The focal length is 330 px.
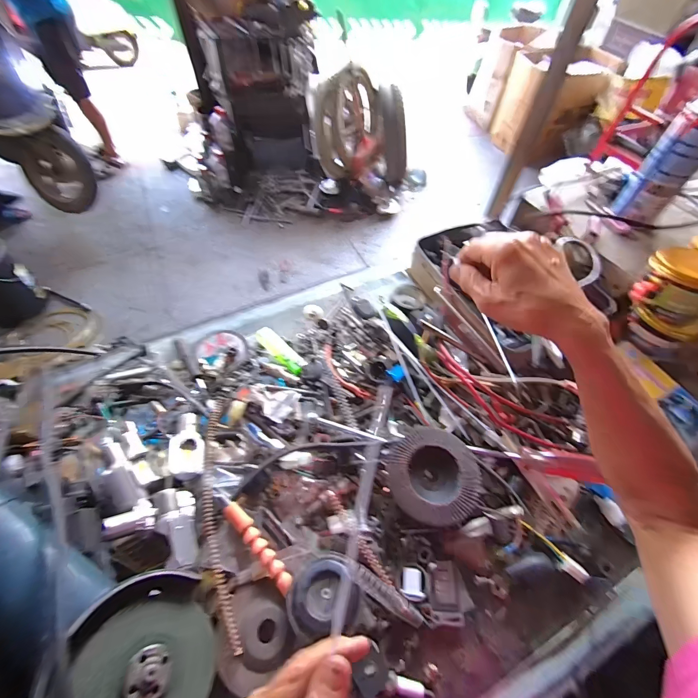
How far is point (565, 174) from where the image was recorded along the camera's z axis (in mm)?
1278

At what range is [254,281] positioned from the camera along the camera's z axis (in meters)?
1.905

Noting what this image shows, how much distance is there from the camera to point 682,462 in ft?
0.863

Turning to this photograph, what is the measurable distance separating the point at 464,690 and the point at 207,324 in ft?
1.632

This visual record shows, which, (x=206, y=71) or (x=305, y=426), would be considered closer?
(x=305, y=426)

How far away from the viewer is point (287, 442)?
0.393 m

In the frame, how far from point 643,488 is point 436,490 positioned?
0.175 meters

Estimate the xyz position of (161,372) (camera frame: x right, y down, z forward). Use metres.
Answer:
(-0.249, 0.031, 0.443)

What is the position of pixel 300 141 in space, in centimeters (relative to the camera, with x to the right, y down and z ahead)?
(-32.1, -137.1, 221.6)

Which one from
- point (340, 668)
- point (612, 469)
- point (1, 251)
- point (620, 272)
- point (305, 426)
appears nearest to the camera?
point (340, 668)

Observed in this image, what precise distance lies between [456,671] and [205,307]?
1.772 metres

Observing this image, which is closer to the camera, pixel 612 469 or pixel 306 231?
pixel 612 469

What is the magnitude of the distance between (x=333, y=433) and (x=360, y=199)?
216.3 cm

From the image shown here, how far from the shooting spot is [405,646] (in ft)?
1.021

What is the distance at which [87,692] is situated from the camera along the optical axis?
0.690 feet

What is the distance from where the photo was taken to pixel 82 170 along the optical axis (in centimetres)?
189.6

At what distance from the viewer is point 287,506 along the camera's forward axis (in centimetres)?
36.7

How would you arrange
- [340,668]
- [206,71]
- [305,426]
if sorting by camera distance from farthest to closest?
[206,71] > [305,426] > [340,668]

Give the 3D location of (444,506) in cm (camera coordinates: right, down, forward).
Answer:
(9.7, 16.0, 34.0)

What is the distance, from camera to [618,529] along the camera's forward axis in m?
0.361

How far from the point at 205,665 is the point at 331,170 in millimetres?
2473

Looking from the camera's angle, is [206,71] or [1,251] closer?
[1,251]

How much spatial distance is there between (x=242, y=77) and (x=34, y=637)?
2.584 metres
